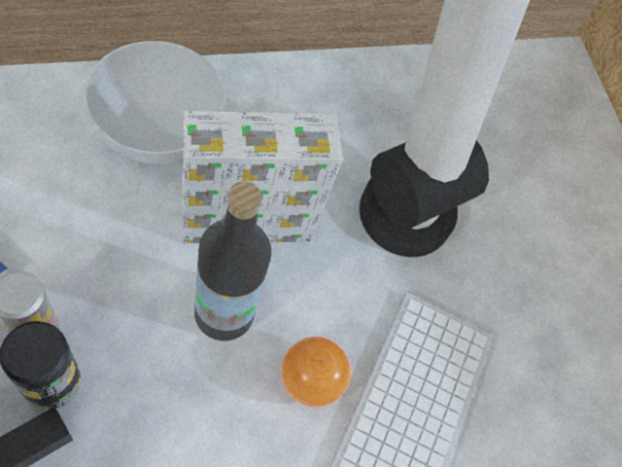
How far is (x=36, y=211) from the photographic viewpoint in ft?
3.003

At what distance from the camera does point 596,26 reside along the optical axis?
1.189 meters

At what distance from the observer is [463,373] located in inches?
35.33

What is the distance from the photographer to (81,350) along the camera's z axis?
0.846m

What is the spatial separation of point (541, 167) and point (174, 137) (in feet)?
1.826

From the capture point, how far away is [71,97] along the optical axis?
1.001 meters

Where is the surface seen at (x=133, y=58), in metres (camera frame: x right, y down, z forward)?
(-0.246, -0.242, 0.980)

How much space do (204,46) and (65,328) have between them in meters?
1.235

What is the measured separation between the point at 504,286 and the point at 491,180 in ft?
0.564

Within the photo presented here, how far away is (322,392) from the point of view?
0.806 meters

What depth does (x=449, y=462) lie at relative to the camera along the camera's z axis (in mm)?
847

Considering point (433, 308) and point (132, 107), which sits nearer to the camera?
point (433, 308)

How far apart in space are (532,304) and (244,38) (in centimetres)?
126.6

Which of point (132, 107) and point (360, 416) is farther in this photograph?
point (132, 107)

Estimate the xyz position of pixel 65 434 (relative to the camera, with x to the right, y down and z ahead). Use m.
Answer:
(-0.266, 0.218, 0.767)

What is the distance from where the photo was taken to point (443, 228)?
0.968 meters

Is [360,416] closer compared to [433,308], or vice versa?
[360,416]
